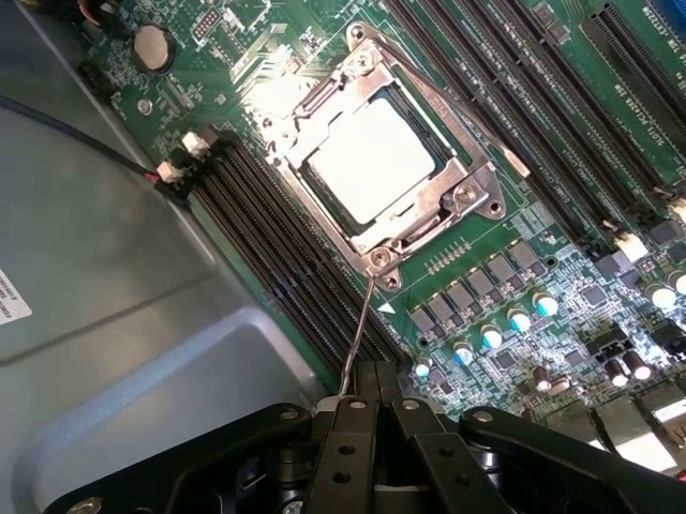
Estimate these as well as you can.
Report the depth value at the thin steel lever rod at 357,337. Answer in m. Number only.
0.201
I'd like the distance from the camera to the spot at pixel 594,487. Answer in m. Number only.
0.078
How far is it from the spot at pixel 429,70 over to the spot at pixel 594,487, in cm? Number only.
15.3
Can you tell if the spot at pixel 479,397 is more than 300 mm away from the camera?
No.
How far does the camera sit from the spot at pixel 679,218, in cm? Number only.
14.5
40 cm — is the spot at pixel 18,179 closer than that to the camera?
Yes.
